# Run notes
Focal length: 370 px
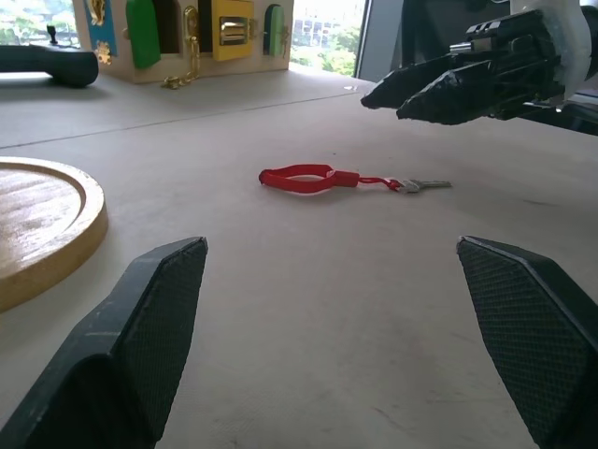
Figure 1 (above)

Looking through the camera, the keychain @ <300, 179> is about 25 centimeters away.
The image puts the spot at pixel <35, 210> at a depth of 16 centimeters.
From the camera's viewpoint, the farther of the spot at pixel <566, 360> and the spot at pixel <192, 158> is the spot at pixel <192, 158>.
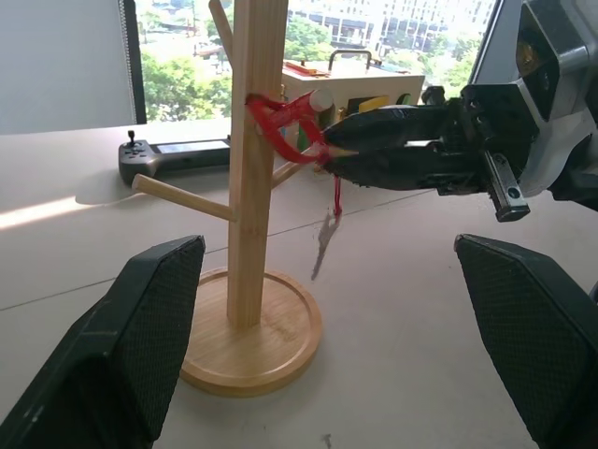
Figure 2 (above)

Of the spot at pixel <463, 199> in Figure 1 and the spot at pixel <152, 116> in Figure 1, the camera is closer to the spot at pixel <463, 199> in Figure 1.
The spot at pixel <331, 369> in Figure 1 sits 12 centimeters from the camera.
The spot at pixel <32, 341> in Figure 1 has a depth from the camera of 12 centimeters.
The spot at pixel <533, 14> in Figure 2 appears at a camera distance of 16 centimeters.
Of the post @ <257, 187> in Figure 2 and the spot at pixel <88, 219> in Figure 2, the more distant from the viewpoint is the spot at pixel <88, 219> in Figure 2.
